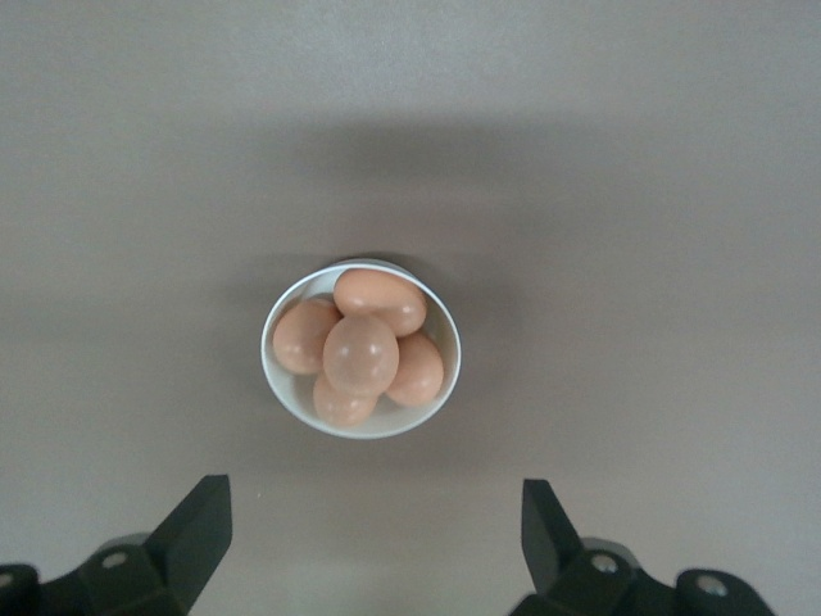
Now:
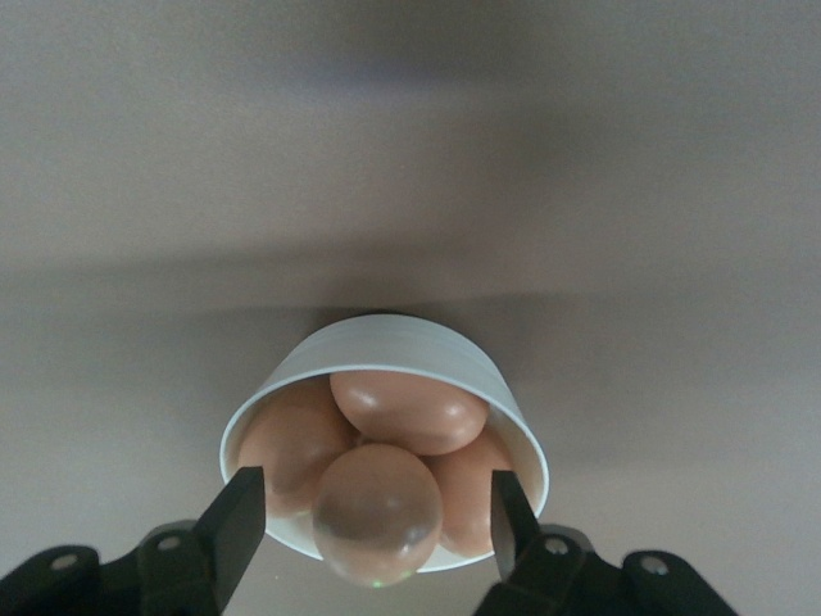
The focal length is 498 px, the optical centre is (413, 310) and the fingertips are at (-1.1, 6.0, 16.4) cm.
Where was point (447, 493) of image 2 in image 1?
[402, 365]
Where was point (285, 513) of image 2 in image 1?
[296, 371]
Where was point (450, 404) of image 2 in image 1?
[408, 301]
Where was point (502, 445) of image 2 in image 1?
[436, 346]
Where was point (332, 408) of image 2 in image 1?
[332, 313]
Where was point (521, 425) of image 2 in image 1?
[449, 318]
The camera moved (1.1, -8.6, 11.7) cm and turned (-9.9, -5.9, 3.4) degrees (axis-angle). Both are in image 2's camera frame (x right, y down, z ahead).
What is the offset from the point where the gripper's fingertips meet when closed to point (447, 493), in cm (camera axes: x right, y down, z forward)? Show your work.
Match in image 1: (402, 365)
Lens distortion: small
Without the rotation = (402, 365) rotated by (9.9, 5.9, -3.4) degrees = (454, 278)
Parallax in y = 278 - 493 = -215 px
Pixels from centre = 278 - 310 = -32 px
Depth = (focal length × move down - pixels from centre × move ahead) / parallax = (498 × (-8.6) - (-32) × 11.7) / (-215) = (-4282.8 - (-374.4)) / (-215) = -3908.4 / (-215) = 18.2 cm
Right of the camera = (x - centre x) × depth / focal length = (447 - 413) × 18.2 / 498 = 1.2 cm
Down from the camera = (y - centre y) × depth / focal length = (493 - 310) × 18.2 / 498 = 6.7 cm
Offset = (right, down, depth) - fingertips = (1.2, 6.7, 18.2) - (-1.1, 6.0, 16.4) = (2.3, 0.7, 1.8) cm
Would the fingertips close on that exact spot? no
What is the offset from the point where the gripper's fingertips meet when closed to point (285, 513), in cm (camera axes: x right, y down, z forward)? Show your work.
Match in image 1: (296, 371)
Lens distortion: small
Without the rotation = (296, 371) rotated by (9.9, 5.9, -3.4) degrees = (351, 289)
Parallax in y = 289 - 513 = -224 px
Pixels from centre = 289 - 310 = -21 px
Depth = (focal length × move down - pixels from centre × move ahead) / parallax = (498 × (-8.6) - (-21) × 11.7) / (-224) = (-4282.8 - (-245.7)) / (-224) = -4037.1 / (-224) = 18.0 cm
Right of the camera = (x - centre x) × depth / focal length = (285 - 413) × 18.0 / 498 = -4.6 cm
Down from the camera = (y - centre y) × depth / focal length = (513 - 310) × 18.0 / 498 = 7.3 cm
Offset = (right, down, depth) - fingertips = (-4.6, 7.3, 18.0) - (-1.1, 6.0, 16.4) = (-3.5, 1.3, 1.6) cm
Would the fingertips close on that exact spot? maybe
